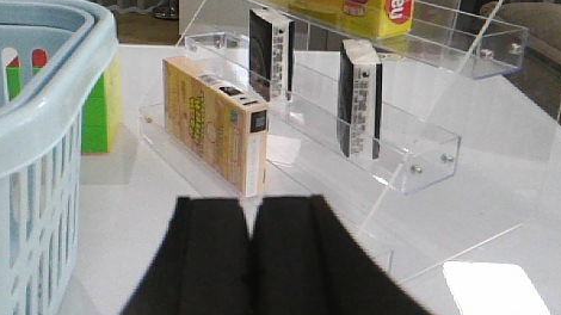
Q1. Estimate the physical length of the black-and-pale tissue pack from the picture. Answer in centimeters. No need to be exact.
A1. 8 centimeters.

